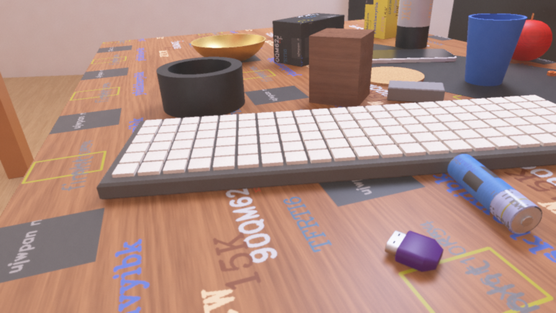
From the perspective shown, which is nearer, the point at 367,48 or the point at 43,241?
the point at 43,241

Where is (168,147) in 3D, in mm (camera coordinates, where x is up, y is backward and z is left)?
(8, -320, 94)

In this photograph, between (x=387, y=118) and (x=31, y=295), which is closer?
(x=31, y=295)

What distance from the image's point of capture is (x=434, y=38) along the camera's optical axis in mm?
797

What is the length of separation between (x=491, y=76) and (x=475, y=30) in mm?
64

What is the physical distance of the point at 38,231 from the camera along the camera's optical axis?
25.0 cm

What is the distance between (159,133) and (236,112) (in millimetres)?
115

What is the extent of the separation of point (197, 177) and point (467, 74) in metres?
0.411

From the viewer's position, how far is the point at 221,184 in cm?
28.2

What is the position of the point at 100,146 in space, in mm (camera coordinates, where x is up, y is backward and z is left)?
(10, -369, 176)

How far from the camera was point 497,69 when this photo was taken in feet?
1.572

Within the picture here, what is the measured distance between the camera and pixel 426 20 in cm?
69.1

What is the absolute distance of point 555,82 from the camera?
0.493 metres

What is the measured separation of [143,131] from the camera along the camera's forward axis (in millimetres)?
353

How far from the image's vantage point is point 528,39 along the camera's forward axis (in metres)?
0.564

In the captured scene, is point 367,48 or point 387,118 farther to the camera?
point 367,48

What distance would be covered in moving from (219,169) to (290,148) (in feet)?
0.204

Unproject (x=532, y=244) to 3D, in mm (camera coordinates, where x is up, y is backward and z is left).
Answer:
(-52, -221, -151)

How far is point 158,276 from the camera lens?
0.210m

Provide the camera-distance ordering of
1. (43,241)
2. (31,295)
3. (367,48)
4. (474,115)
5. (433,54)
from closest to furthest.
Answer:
(31,295), (43,241), (474,115), (367,48), (433,54)

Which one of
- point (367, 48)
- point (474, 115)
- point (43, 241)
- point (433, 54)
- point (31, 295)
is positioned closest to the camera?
point (31, 295)

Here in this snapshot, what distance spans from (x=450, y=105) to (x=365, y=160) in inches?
6.04

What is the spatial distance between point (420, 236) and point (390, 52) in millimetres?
509
